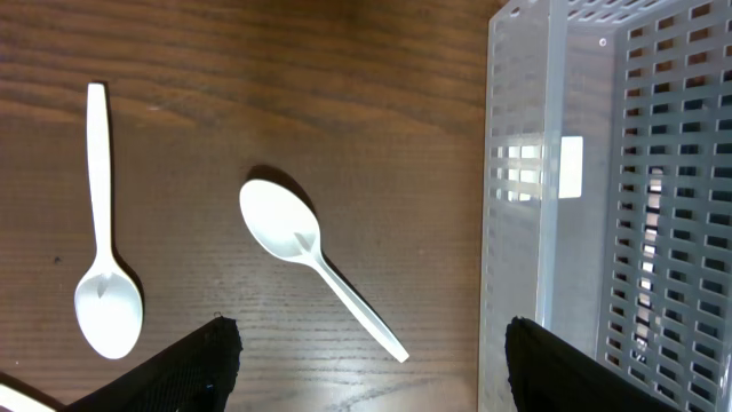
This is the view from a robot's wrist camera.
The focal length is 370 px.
Q1. Which way should I jog the tool to line it up with the spoon seen at (280,221), left or right?
A: left B: right
A1. A

Q2. How far forward until the jaws are level with the spoon seen at (280,221)?
A: 265 millimeters B: 72 millimeters C: 508 millimeters D: 138 millimeters
A2. D

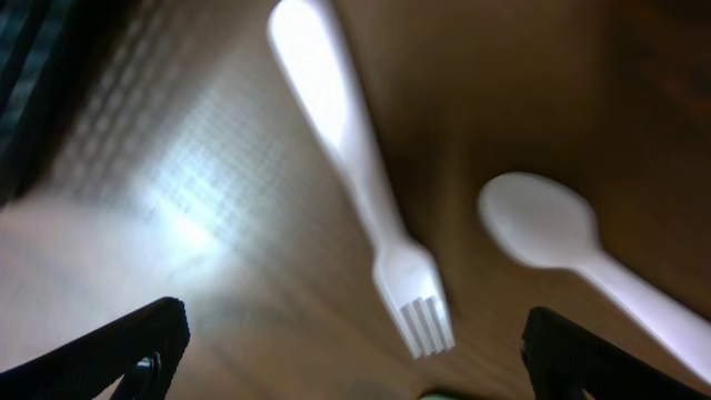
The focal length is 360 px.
Q3. Which way should I jog the tool to line it up with the white fork, left or right?
A: right B: left
A3. B

Q4. How far forward until the jaws are level with the white fork?
A: 114 millimeters B: 80 millimeters
A4. B

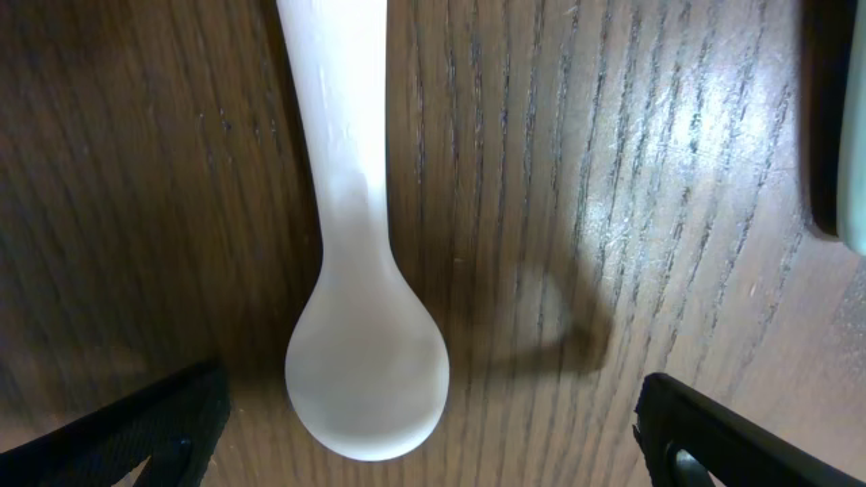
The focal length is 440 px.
Q5. Which way should I jog the tool to line it up with the white spoon seen at (366,356), left or right?
A: right B: left
A5. B

